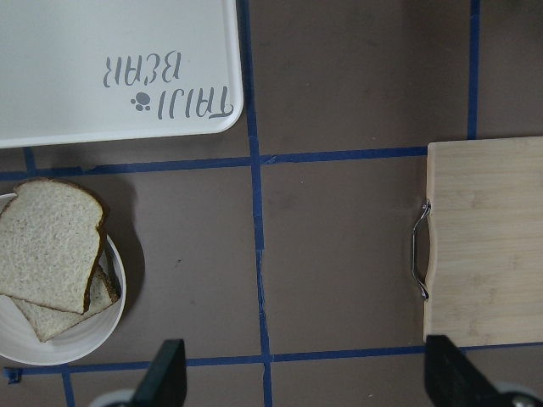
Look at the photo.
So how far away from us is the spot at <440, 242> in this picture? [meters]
Looks like 0.436 meters.
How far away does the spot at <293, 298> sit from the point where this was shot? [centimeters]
The depth is 46.2 centimeters.
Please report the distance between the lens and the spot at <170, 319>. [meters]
Roughly 0.466 meters from the viewpoint.
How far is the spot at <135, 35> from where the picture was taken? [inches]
It's roughly 15.9 inches from the lens.
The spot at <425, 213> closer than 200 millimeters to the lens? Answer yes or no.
No.
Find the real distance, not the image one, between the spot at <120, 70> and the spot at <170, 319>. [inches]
About 11.2 inches.
